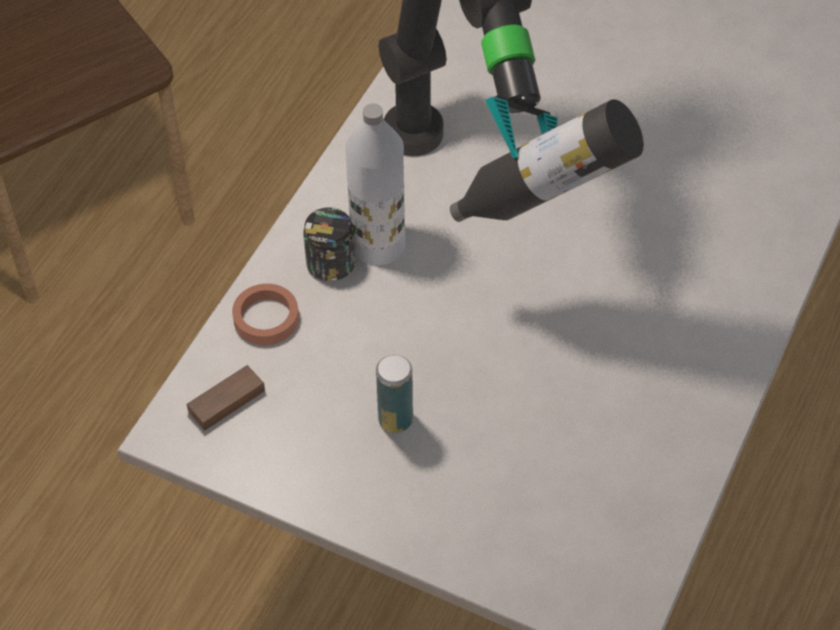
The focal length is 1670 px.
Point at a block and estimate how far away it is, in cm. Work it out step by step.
Location: (225, 397)
Edge pixels: (194, 418), (258, 376)
Size in pixels = √((258 - 194)² + (418 - 376)²) = 77 px
True size ≈ 11.6 cm
Distance = focal length · true size / size in pixels = 1670 · 11.6 / 77 = 251.6 cm
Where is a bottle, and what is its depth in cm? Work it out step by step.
Location: (376, 189)
Edge pixels: (347, 184), (403, 183)
Size in pixels = √((403 - 347)² + (184 - 183)²) = 56 px
True size ≈ 8.6 cm
Distance = focal length · true size / size in pixels = 1670 · 8.6 / 56 = 256.5 cm
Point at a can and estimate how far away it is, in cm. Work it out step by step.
Location: (394, 393)
Edge pixels: (376, 394), (411, 393)
Size in pixels = √((411 - 376)² + (394 - 393)²) = 35 px
True size ≈ 5.1 cm
Distance = focal length · true size / size in pixels = 1670 · 5.1 / 35 = 243.3 cm
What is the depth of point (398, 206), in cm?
258.7
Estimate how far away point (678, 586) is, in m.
2.34
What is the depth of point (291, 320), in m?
2.58
